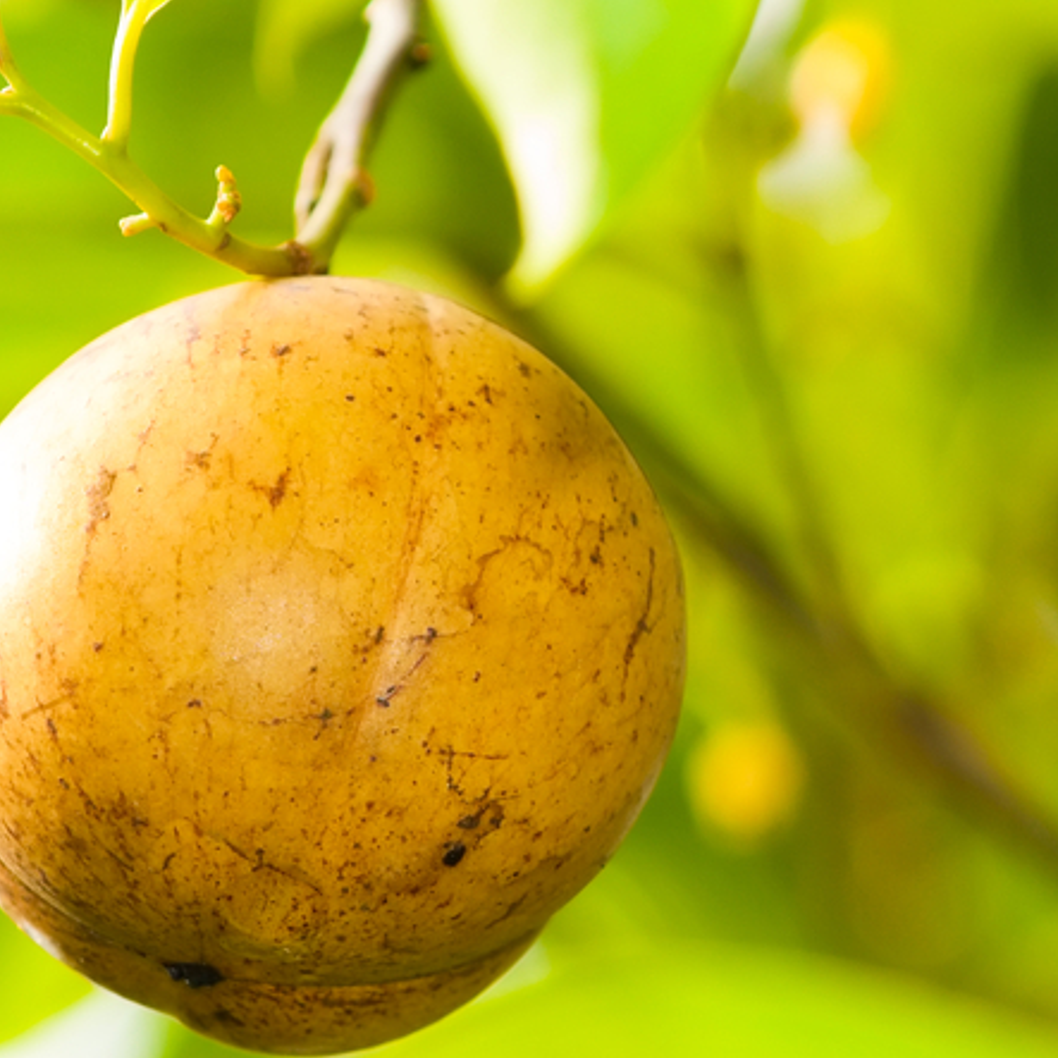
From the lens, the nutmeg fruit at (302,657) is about 28.6 cm away.
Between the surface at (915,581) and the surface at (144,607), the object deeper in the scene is the surface at (915,581).
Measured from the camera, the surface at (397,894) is 29.3 cm away.
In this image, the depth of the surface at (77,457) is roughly 28.9 cm.
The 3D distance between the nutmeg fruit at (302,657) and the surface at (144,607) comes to 1.3 cm.
